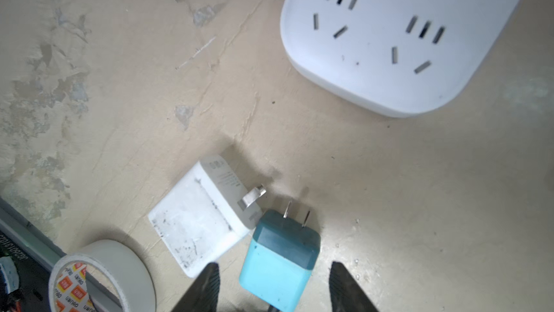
To set a cup down right next to the white power strip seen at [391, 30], which side of the image should it go on, right or left?
A. left
B. right
B
If the photo were cut vertically halfway between the white power strip and the teal plug, would the white power strip be on the right or left piece?
A. right
B. left
A
